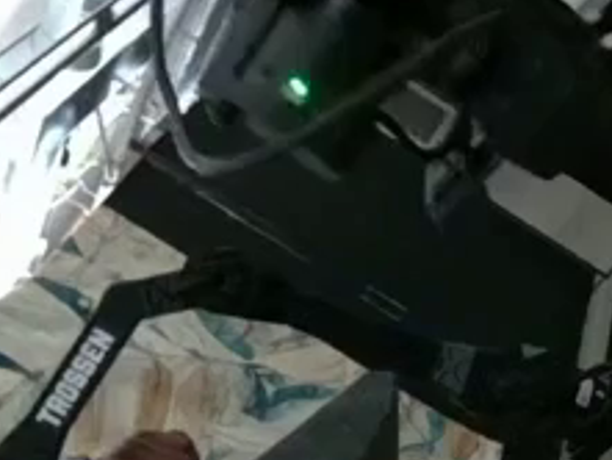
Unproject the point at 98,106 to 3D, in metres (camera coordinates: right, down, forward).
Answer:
(-0.890, -0.536, 4.101)

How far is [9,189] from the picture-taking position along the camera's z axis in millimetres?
3830

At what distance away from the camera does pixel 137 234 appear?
276.6 centimetres

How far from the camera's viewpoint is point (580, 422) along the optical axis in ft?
2.605

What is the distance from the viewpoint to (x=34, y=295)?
2450 mm

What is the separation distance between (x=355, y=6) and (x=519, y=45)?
0.071 meters

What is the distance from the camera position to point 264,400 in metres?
2.511

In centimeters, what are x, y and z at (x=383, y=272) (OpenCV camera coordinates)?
(28.0, 15.2, 314.8)

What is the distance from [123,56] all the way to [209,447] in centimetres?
234.1

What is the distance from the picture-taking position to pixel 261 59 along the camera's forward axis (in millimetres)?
379

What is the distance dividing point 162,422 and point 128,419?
0.272 ft

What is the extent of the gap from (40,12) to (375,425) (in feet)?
13.979

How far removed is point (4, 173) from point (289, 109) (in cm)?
363.5

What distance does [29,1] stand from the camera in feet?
13.005

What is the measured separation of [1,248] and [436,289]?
1.778 meters

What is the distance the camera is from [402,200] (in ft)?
11.197

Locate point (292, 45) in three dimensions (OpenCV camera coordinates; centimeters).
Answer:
(-0.4, -7.6, 37.7)

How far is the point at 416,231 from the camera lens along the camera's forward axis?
3.330 m
